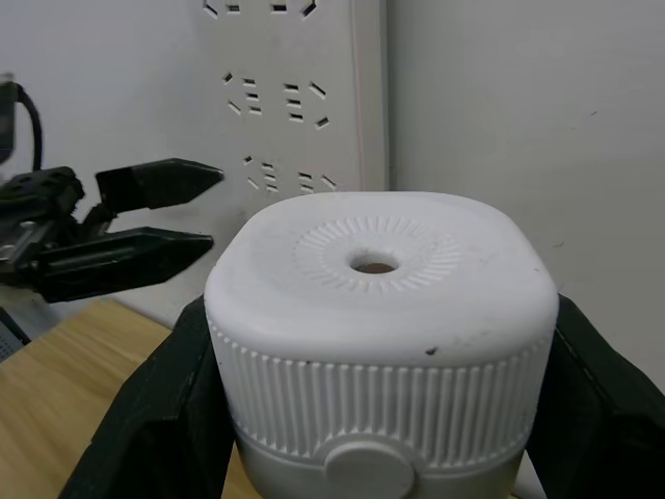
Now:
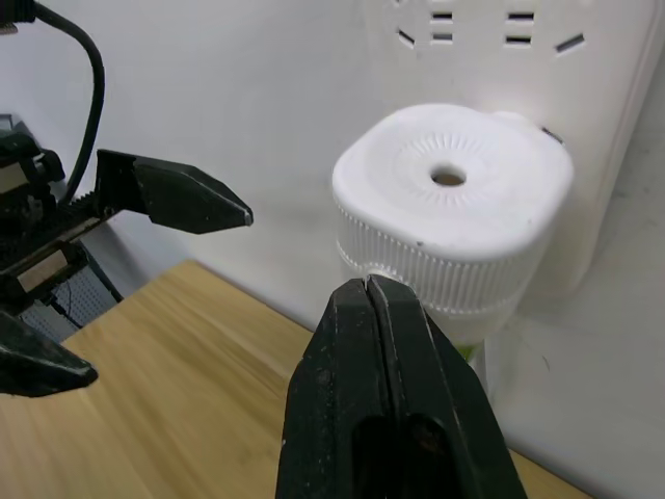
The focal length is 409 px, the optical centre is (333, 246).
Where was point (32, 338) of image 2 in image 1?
on the gripper
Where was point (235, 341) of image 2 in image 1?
hidden
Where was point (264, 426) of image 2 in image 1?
hidden
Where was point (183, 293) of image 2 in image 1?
[97, 330]
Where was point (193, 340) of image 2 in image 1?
[106, 374]
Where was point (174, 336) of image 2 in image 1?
[85, 372]
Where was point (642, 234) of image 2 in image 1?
hidden
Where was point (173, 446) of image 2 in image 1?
hidden
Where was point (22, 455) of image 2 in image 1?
out of view
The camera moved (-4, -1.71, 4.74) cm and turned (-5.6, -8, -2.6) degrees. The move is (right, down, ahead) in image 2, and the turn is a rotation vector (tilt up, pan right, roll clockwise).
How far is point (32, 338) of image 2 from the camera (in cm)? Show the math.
In image 1: it moves with the camera, so can't triangulate
Depth by eye: about 10.8 cm
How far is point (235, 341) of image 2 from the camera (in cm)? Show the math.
In image 1: hidden, so can't triangulate
Depth by eye: about 43.8 cm
